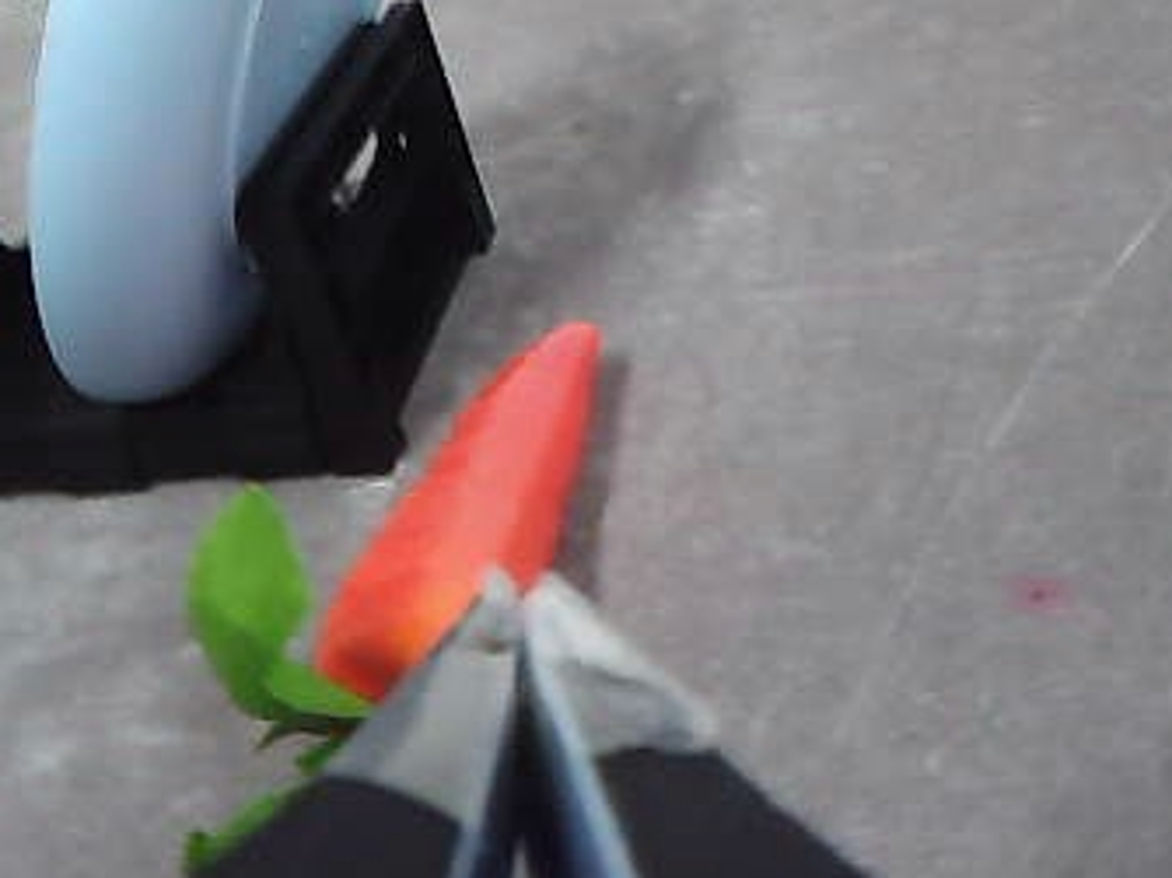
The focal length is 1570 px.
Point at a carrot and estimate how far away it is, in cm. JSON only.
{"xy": [470, 498], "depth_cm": 31.8}
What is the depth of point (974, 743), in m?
0.275
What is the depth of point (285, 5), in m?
0.365
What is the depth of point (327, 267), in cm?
37.6
